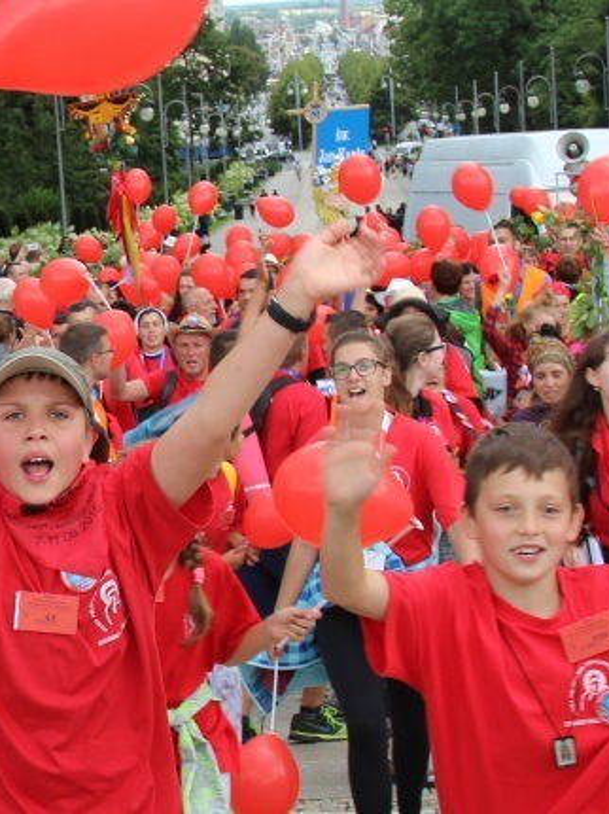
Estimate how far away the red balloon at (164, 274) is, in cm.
1516.0
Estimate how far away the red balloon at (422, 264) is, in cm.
1426.6
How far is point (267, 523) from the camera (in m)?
5.62
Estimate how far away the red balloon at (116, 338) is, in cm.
940.6
